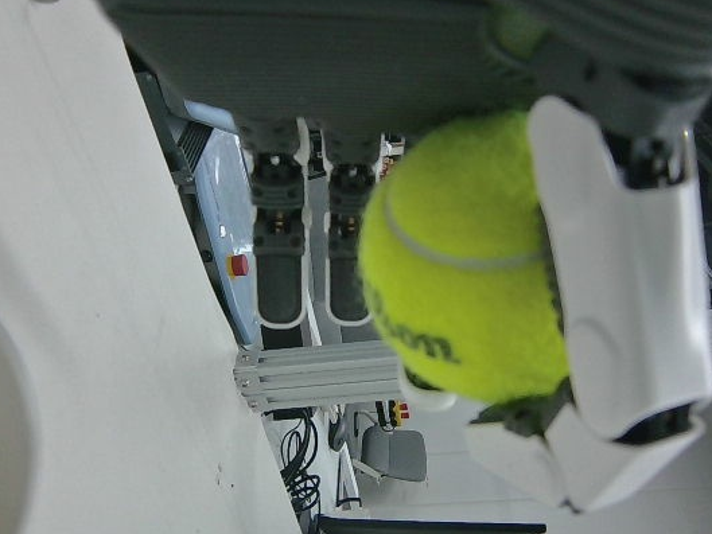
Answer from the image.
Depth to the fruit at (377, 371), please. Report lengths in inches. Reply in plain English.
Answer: I don't see the fruit anywhere in the frame.
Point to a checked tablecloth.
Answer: This image doesn't seem to have a checked tablecloth in it.
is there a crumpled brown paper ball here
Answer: no
